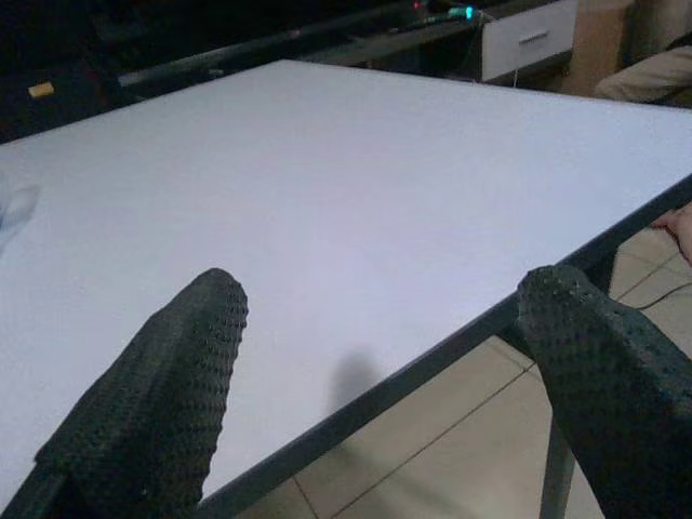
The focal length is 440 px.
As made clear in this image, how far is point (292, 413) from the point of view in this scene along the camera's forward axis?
165mm

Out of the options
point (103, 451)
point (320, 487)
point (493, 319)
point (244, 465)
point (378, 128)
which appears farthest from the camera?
point (320, 487)

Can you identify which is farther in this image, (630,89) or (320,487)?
(630,89)

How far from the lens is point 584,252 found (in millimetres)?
213

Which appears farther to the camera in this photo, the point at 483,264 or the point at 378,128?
the point at 378,128

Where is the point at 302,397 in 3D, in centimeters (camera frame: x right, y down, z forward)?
(-1.8, 5.5, 17.1)

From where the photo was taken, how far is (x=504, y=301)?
0.634 ft

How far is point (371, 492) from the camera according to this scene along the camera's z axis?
2.737ft

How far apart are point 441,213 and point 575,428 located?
0.19 m

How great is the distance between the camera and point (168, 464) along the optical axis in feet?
0.21

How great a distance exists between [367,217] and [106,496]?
0.23 meters

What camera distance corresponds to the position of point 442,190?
284 mm

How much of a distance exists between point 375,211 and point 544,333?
196 millimetres

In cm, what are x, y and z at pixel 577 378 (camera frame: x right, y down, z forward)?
(4.1, 2.2, 7.8)

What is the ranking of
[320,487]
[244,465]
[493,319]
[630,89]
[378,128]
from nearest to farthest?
1. [244,465]
2. [493,319]
3. [378,128]
4. [320,487]
5. [630,89]

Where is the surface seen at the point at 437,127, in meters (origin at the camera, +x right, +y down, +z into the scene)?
(0.077, -0.112, 0.379)

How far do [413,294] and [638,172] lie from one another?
0.16 meters

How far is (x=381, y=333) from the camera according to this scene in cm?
19.0

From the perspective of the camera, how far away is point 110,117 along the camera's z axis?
0.66 metres

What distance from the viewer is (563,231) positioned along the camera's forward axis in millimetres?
225

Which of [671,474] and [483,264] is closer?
[671,474]

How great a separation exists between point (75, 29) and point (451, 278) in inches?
44.67

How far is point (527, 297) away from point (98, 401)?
83 mm
